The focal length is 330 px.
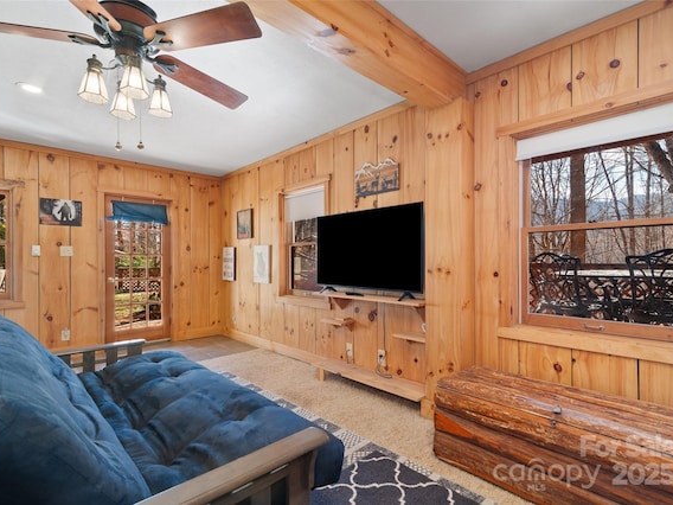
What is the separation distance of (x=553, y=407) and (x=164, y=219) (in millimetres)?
4894

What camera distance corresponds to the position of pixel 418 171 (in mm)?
2881

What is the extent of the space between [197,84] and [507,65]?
6.77 feet

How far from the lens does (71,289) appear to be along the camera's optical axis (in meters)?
4.02

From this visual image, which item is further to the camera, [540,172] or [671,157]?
[540,172]

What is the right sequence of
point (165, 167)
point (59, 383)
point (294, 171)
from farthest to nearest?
point (165, 167) → point (294, 171) → point (59, 383)

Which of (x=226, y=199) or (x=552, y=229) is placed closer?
(x=552, y=229)

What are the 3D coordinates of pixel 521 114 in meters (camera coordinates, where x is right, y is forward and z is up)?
(1.25, 2.31, 0.93)

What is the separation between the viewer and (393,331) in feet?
9.95

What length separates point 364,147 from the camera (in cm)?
330

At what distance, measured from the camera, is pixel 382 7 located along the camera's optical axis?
5.95 ft

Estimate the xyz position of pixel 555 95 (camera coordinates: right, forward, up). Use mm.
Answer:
(1382, 2182, 998)

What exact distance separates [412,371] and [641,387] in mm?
1450

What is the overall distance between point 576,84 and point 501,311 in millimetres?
1495

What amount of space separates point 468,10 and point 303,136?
215cm

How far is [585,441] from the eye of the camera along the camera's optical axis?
1536mm

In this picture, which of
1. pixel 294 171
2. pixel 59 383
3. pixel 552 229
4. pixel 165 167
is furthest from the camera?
pixel 165 167

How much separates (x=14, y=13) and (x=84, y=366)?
2.08 m

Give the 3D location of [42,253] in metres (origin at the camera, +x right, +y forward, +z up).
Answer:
(-3.51, 3.83, -0.01)

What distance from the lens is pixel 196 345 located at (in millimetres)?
4617

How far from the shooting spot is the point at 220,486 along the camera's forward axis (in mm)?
860

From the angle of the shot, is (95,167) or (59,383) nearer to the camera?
(59,383)

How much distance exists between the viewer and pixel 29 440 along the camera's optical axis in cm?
67
